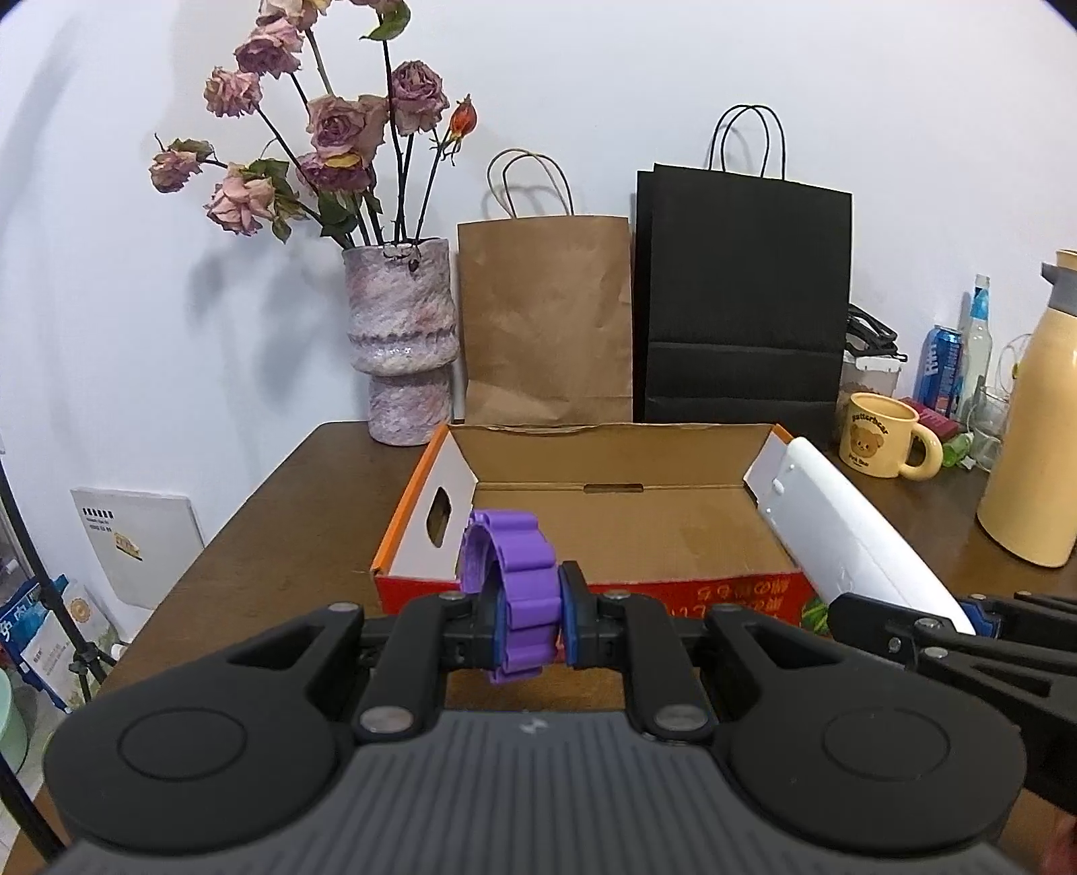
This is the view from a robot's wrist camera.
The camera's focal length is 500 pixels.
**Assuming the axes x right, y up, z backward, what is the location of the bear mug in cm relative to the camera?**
(40.2, 2.6, -48.6)

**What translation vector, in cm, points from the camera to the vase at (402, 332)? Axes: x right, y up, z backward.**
(-14.7, 12.8, -53.0)

